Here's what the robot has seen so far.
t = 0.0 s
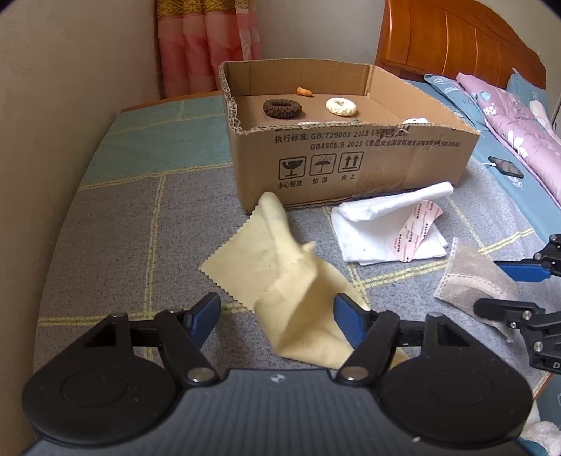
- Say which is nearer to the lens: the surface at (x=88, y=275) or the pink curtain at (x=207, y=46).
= surface at (x=88, y=275)
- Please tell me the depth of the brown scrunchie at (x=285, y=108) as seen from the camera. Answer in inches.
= 11.4
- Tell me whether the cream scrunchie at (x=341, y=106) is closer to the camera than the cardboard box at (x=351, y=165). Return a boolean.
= False
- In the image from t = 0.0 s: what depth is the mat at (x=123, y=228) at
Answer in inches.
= 7.8
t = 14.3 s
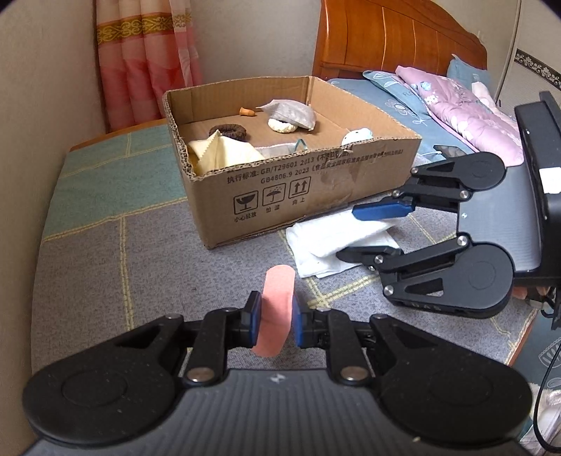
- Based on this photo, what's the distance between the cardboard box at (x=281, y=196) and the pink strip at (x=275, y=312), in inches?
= 3.9
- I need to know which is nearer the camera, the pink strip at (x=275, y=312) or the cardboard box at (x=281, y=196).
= pink strip
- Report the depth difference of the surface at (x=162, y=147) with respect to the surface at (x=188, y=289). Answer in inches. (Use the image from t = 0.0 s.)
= 4.2
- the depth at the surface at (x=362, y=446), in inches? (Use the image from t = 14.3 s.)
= 1.4
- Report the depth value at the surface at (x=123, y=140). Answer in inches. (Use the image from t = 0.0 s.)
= 11.5
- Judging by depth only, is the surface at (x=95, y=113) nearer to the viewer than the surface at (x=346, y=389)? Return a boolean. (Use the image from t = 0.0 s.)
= False
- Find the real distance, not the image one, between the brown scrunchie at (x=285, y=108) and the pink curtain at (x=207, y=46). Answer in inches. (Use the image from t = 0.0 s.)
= 21.8
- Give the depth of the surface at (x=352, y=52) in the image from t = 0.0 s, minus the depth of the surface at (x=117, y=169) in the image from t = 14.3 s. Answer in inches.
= 28.6
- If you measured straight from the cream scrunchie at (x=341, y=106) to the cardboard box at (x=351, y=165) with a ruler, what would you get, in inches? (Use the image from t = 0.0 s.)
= 6.5
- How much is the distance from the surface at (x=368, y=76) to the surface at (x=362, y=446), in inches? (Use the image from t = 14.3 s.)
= 54.4
